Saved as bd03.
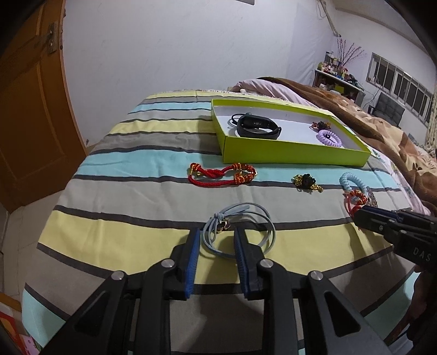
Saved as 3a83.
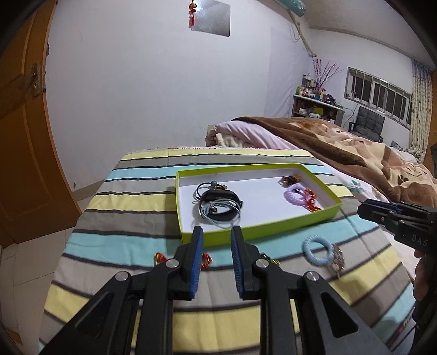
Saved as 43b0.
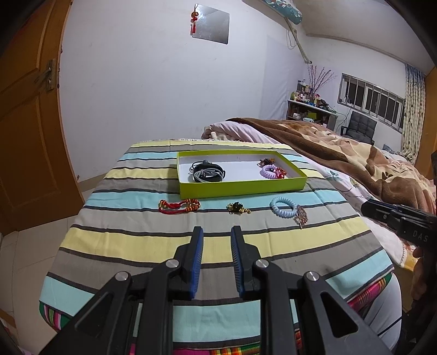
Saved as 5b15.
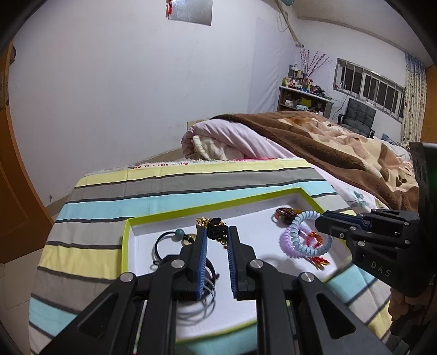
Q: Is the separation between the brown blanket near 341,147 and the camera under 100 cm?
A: yes
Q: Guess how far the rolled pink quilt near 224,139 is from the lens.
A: 58.0 cm
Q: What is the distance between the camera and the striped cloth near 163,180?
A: 31.2 cm
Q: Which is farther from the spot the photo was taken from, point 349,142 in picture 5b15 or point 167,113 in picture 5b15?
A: point 167,113 in picture 5b15
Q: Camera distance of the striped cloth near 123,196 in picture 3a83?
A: 28.0 cm
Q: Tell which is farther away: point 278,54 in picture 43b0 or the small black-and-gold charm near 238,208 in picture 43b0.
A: point 278,54 in picture 43b0
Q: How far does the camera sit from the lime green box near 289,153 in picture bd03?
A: 18.5 cm
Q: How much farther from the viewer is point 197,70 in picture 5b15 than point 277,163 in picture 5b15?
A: 69.6 cm
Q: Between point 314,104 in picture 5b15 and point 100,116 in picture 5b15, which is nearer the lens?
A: point 100,116 in picture 5b15
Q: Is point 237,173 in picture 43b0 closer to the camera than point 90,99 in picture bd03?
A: yes
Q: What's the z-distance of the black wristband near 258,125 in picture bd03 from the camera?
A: 24.0 cm
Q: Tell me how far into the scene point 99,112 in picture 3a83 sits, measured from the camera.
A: 84.0 cm
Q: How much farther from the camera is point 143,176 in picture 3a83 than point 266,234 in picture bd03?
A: 21.1 cm
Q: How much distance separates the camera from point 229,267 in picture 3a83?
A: 18.6 cm
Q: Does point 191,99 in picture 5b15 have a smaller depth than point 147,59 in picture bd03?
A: no
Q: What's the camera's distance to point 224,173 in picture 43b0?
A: 35.4 cm
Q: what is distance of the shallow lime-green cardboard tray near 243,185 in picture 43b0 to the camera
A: 30.5 cm
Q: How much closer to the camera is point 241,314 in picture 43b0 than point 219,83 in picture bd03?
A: 108.3 cm
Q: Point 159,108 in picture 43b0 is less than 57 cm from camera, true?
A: no
